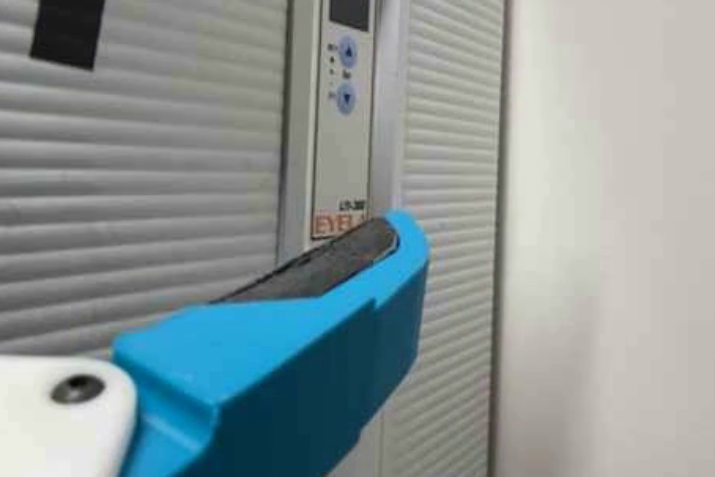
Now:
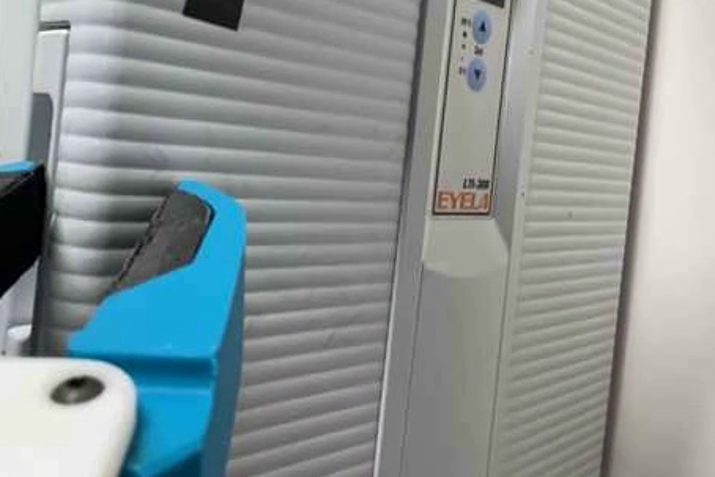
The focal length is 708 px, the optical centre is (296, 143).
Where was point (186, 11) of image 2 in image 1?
[34, 53]
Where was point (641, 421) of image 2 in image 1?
[521, 417]
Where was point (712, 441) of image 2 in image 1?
[585, 431]
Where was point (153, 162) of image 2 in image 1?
[4, 218]
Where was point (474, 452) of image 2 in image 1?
[365, 472]
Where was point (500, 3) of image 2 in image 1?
[364, 28]
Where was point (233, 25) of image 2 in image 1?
[88, 65]
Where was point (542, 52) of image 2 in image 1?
[407, 74]
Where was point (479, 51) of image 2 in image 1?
[347, 75]
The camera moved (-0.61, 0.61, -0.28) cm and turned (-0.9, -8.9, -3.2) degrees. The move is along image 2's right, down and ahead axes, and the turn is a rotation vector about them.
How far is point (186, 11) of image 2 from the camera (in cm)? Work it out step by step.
In image 1: (34, 53)
Lens distortion: small
Without the rotation = (34, 53) rotated by (0.9, 8.9, 3.2) degrees = (158, 35)
Disparity in x = 158 - 186 = -28 px
Pixels from centre = 158 - 296 = -138 px
Depth = (focal length × move right - pixels from centre × move ahead) / disparity = (708 × (-0.61) - (-138) × (-0.28)) / (-28) = (-431.88 - 38.64) / (-28) = -470.52 / (-28) = 16.8 cm
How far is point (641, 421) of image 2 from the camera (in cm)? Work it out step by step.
In image 1: (521, 417)
Lens distortion: small
Without the rotation = (521, 417) rotated by (0.9, 8.9, 3.2) degrees = (631, 437)
Disparity in y = 437 - 421 = 16 px
Pixels from centre = 437 - 143 = 294 px
Depth = (focal length × move down - pixels from centre × move ahead) / disparity = (708 × 0.61 - 294 × (-0.28)) / 16 = (431.88 - (-82.32)) / 16 = 514.2 / 16 = 32.1 cm
